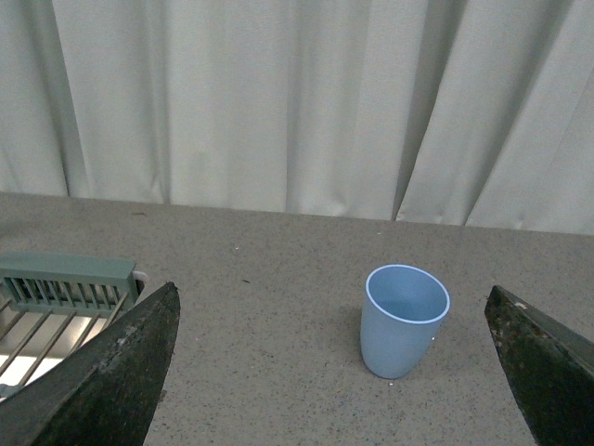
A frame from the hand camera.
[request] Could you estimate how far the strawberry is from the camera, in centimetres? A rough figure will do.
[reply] I don't see any strawberry in this image.
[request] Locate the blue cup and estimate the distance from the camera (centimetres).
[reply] (401, 321), 32 cm
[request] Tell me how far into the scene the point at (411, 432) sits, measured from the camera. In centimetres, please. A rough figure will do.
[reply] The point at (411, 432) sits about 35 cm away.
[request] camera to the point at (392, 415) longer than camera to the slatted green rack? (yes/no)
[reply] no
